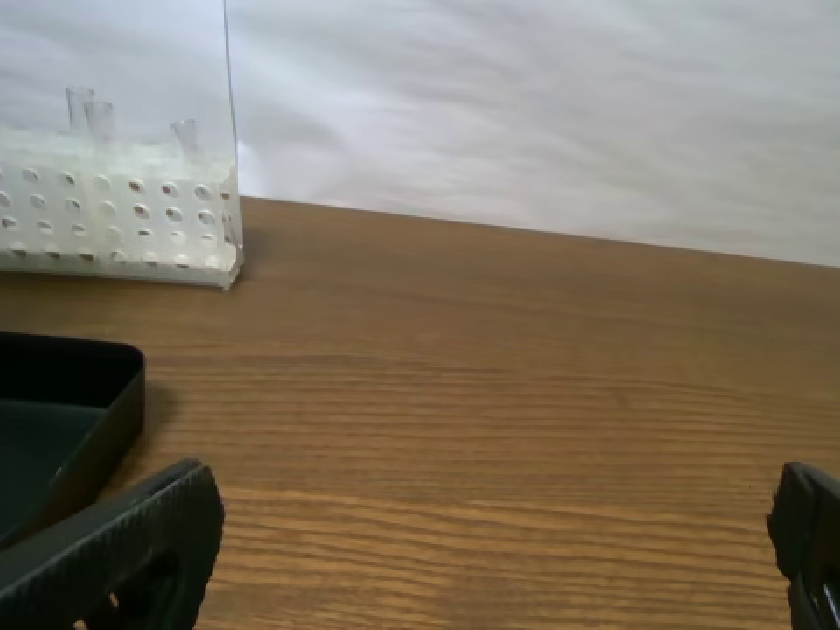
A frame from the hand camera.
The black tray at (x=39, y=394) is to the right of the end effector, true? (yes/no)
no
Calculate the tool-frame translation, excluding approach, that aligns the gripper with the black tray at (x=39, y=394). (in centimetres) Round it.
26 left and 12 down
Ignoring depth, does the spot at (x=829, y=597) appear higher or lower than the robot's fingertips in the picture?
lower
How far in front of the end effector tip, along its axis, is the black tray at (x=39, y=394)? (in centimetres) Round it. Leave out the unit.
19
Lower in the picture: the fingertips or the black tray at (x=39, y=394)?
the fingertips
